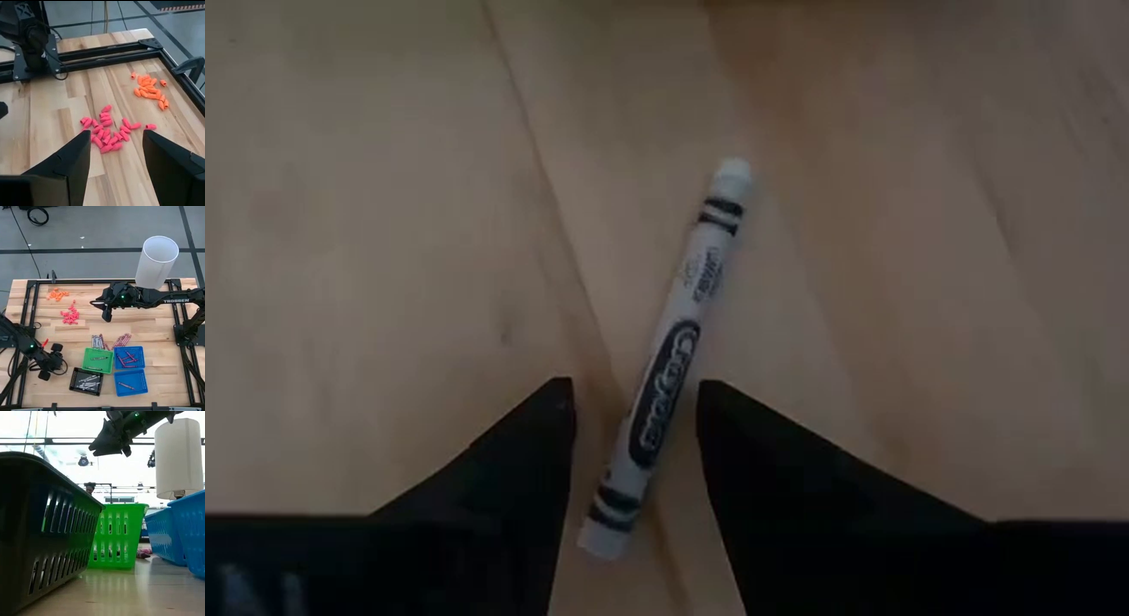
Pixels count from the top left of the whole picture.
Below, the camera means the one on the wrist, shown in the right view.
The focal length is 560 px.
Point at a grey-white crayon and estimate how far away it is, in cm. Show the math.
Location: (682, 348)
Endpoints: (597, 557), (743, 160)
Size in pixels = sqrt((743 - 597)^2 + (557 - 160)^2) = 423 px
Actual size: about 8.0 cm
Depth = focal length * actual size / size in pixels = 560 * 8.0 / 423 = 10.6 cm
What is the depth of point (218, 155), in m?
0.106
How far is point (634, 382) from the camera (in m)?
0.105
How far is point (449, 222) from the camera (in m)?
0.107
